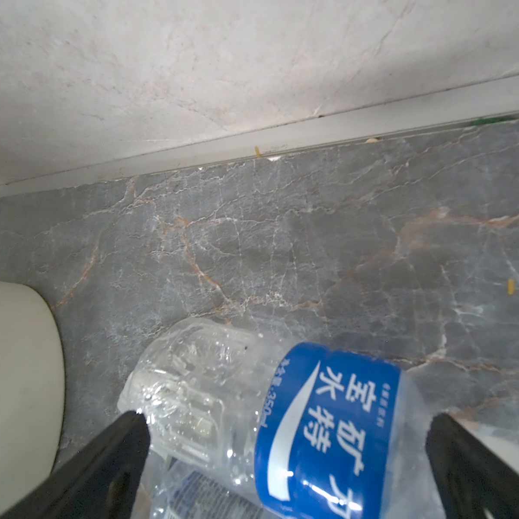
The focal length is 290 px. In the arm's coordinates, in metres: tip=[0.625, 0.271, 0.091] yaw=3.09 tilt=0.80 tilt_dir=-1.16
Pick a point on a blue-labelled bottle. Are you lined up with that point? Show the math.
Blue-labelled bottle: pixel (321, 418)
Going straight down, the gripper lands at: (294, 418)
Offset right in the image ≈ 0.009 m
Offset up in the image ≈ 0.000 m
Image right, in the arm's axes = (cos(yaw), sin(yaw)) = (cos(3.09), sin(3.09)) = (-0.999, 0.052)
Image up, in the arm's axes = (-sin(yaw), cos(yaw)) = (-0.052, -0.999)
Move = offset right · image right + offset up · image up = 0.009 · (-0.999, 0.052) + 0.000 · (-0.052, -0.999) = (-0.009, 0.000) m
Goal = tip + move = (0.625, 0.271) + (-0.009, 0.000) = (0.616, 0.271) m
Length of the move = √((-0.009)² + 0.000²) = 0.009 m
Lined up (within 0.02 m)? 0.009 < 0.02, so yes
